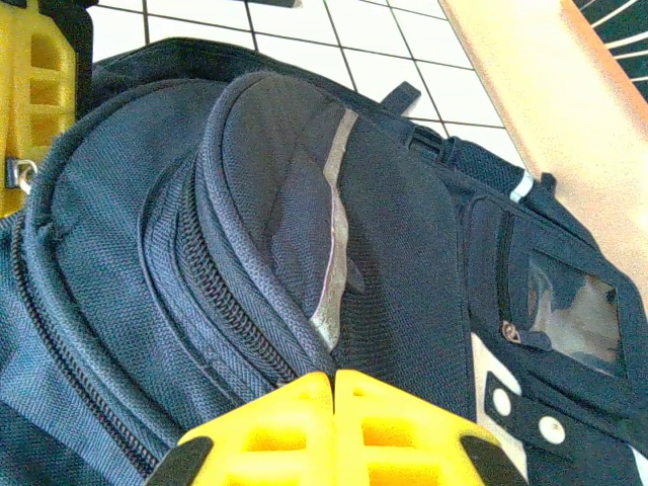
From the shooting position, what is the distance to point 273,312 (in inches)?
3.79

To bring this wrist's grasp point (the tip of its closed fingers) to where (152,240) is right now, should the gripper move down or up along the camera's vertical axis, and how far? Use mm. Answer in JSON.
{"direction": "up", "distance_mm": 36}

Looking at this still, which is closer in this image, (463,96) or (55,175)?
(55,175)

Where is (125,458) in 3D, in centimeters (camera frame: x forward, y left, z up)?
(10.0, 5.0, -5.3)

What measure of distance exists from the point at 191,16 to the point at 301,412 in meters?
0.421

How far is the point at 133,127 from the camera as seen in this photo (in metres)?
0.134

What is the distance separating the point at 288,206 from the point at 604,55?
0.470 meters

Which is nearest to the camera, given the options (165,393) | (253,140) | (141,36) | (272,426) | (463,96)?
(272,426)

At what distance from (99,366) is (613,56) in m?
0.534

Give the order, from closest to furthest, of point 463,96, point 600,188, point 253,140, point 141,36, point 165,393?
point 165,393, point 253,140, point 141,36, point 600,188, point 463,96

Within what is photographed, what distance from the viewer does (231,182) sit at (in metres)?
0.108

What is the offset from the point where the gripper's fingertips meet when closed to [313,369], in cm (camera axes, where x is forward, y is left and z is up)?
(0.1, 0.4, 0.6)

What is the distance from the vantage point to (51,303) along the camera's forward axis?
0.313 ft

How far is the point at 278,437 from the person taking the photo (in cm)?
7.2

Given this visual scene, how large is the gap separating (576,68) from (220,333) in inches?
20.56

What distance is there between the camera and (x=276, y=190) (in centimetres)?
12.9

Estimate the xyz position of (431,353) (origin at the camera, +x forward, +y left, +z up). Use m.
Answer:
(0.159, -0.043, -0.043)

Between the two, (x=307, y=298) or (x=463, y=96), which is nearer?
(x=307, y=298)

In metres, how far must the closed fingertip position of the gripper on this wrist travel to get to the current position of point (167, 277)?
0.050

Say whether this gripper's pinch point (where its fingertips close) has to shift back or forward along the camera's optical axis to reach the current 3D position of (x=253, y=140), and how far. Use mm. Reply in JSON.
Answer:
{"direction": "forward", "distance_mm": 34}

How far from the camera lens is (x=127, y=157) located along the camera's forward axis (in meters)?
0.124

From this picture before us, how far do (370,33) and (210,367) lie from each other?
0.484 meters

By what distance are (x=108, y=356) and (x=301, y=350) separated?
0.153 ft

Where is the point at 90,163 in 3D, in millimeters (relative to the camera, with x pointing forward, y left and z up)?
(118, 69, 25)

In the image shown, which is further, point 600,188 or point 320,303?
point 600,188

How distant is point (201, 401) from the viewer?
9.8cm

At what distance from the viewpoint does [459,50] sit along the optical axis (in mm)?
539
